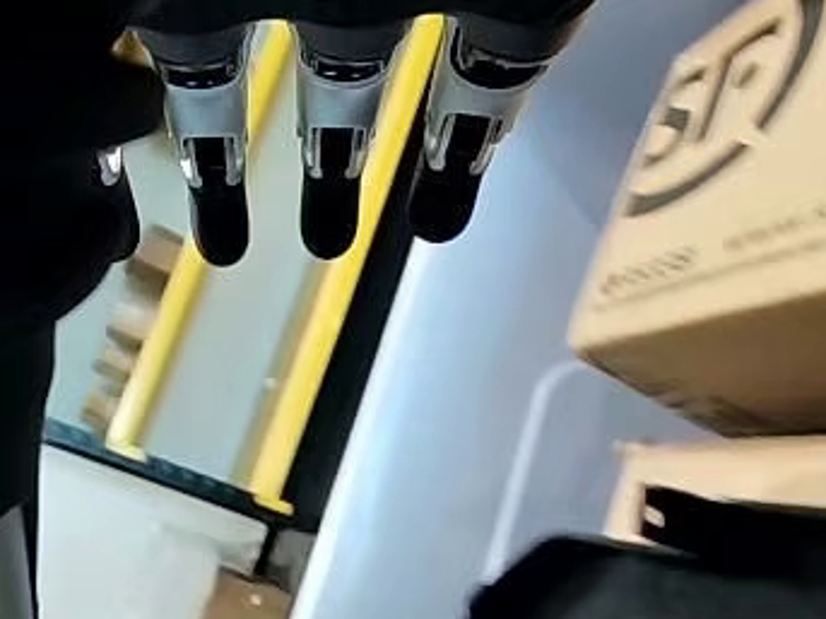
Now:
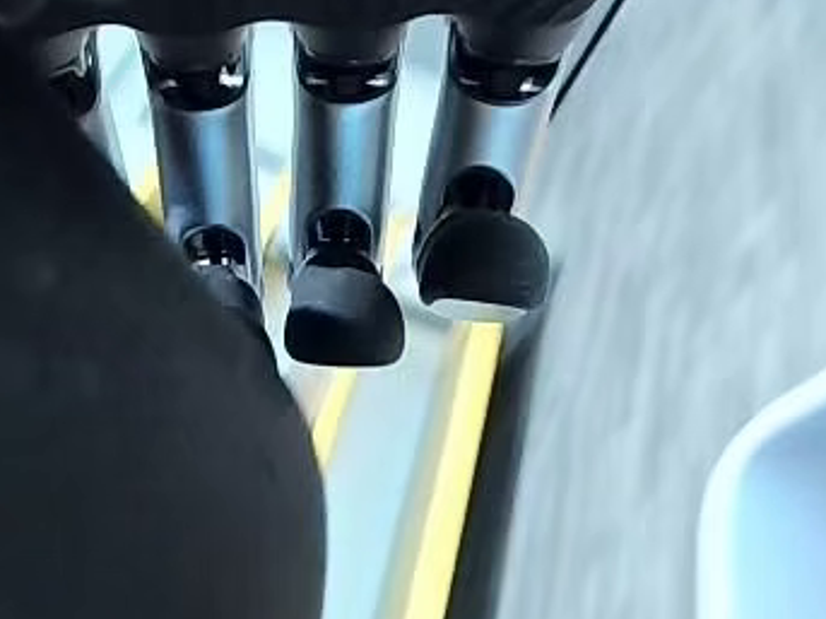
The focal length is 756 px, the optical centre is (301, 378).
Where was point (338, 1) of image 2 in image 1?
on the gripper
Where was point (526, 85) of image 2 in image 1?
on the gripper
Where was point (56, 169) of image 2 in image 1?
on the gripper
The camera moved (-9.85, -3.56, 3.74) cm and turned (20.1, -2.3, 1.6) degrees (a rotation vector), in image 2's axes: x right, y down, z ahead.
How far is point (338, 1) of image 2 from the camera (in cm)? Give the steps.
Same point in image 1: it moves with the camera, so can't triangulate
Depth by eye ≈ 7.7 cm
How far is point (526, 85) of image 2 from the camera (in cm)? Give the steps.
Same point in image 1: it moves with the camera, so can't triangulate
Depth by eye ≈ 11.4 cm
